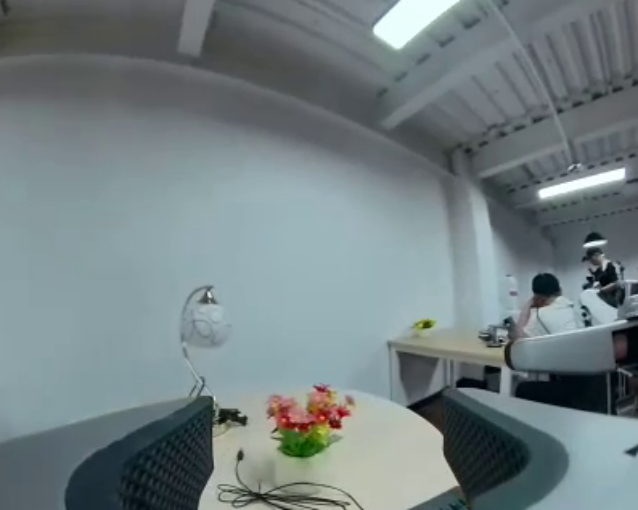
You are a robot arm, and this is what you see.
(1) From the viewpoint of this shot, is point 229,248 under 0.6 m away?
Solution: no
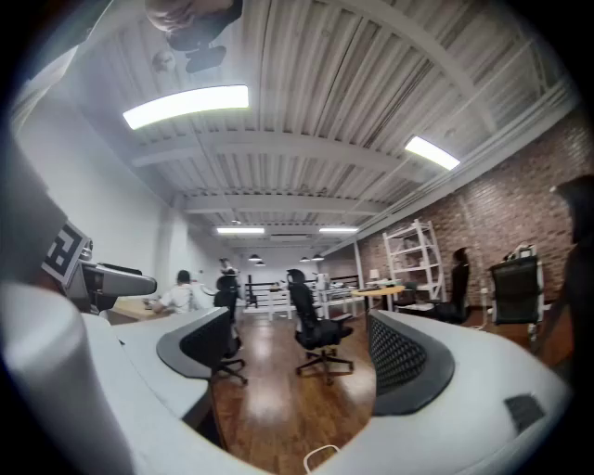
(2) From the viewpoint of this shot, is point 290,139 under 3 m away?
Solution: yes
